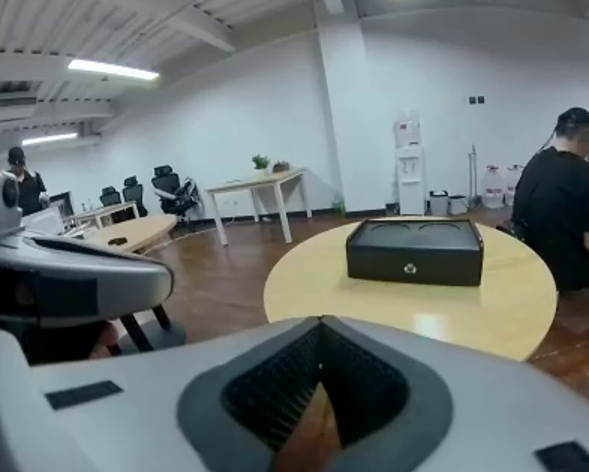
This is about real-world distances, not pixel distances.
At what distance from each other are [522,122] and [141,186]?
639.3cm

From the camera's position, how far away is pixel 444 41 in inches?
70.08

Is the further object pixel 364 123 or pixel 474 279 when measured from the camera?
pixel 364 123

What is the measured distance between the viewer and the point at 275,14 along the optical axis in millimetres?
2280

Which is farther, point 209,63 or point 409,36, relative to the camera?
point 209,63

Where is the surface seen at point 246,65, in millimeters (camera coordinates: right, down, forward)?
(-763, -2475, 2765)

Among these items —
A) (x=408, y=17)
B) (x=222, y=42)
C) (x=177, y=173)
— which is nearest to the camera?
(x=408, y=17)

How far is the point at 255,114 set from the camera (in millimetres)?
3034

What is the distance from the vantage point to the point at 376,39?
2.071m

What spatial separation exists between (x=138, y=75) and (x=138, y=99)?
6.227ft

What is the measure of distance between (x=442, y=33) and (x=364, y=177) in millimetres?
2126

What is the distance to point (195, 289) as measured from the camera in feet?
6.478

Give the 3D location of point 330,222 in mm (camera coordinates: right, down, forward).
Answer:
(473, -175, 2944)

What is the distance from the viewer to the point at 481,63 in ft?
5.623

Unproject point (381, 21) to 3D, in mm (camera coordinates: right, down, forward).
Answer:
(1025, -2645, 1948)

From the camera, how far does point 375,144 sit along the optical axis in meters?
2.497

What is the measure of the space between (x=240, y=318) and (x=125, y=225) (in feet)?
3.332

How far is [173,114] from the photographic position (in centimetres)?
350.2

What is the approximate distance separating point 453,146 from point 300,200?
2235mm

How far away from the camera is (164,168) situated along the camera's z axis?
3888 millimetres

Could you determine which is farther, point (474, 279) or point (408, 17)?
point (408, 17)

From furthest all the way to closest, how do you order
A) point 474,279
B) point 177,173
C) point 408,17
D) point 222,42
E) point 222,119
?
point 177,173
point 222,119
point 222,42
point 408,17
point 474,279

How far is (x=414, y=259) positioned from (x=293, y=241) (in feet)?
7.403
